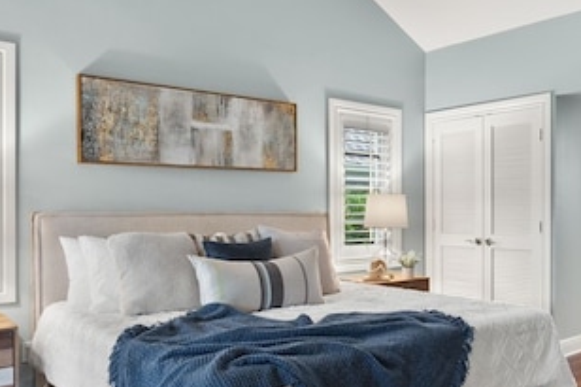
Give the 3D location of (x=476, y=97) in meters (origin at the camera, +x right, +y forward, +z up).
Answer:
(1.67, 5.24, 0.86)

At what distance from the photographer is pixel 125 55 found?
4.16 m

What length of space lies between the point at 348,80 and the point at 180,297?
2.62 metres

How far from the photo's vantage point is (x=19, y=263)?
12.3 ft

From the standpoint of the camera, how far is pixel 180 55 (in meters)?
4.37

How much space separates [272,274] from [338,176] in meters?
1.86

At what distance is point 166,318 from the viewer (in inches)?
125

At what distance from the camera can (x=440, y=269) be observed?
5545mm

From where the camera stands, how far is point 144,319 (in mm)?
3146

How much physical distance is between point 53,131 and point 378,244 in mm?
2793

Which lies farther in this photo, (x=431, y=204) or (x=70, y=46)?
(x=431, y=204)

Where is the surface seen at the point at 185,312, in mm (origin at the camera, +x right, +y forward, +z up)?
(-539, 3332, -637)

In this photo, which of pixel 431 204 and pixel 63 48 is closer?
pixel 63 48

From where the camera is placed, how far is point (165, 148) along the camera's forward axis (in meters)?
4.28

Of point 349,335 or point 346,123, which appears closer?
point 349,335

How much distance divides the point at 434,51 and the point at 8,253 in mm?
3932

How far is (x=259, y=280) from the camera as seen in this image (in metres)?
3.40

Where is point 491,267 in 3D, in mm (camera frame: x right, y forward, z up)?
(1763, 5072, -645)

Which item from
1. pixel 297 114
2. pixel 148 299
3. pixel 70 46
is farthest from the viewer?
pixel 297 114

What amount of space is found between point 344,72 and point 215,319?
2.90m

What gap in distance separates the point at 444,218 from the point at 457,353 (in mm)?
3118

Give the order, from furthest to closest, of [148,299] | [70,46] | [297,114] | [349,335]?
[297,114]
[70,46]
[148,299]
[349,335]

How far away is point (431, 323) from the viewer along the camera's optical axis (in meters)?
2.64
